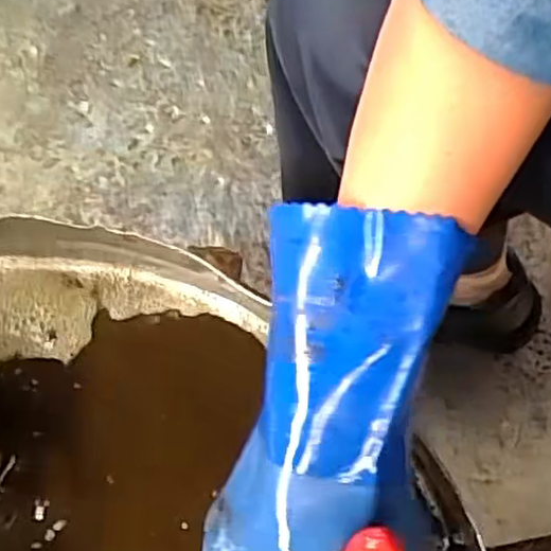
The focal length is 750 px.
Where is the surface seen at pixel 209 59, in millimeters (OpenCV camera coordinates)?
(-75, -245, 859)

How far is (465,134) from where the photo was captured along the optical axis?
29.4 cm

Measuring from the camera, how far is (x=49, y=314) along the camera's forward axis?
48.5cm

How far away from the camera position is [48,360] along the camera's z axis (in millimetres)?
475

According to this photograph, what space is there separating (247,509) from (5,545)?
189 mm

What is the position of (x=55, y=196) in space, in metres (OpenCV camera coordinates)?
(-0.238, -0.086, 0.827)

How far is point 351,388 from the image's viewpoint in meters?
0.305

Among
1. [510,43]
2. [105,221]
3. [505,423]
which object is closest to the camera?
[510,43]

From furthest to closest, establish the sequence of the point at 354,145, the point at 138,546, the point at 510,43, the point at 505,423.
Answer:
the point at 505,423 → the point at 138,546 → the point at 354,145 → the point at 510,43

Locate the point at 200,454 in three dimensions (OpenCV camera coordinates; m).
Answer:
(-0.044, 0.105, 0.445)

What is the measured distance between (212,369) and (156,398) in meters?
0.038

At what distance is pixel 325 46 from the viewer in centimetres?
34.7

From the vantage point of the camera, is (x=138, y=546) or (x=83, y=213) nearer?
(x=138, y=546)

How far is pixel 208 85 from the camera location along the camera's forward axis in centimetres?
85.1

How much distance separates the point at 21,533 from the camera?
438 millimetres

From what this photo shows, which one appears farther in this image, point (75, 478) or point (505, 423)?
point (505, 423)

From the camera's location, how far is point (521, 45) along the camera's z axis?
280mm

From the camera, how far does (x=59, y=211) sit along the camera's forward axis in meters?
0.820

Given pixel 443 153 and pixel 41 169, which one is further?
pixel 41 169

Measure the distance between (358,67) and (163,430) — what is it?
0.240 metres

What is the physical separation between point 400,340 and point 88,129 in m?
0.627

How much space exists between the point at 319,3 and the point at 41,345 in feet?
0.896

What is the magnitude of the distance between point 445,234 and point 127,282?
0.251 meters
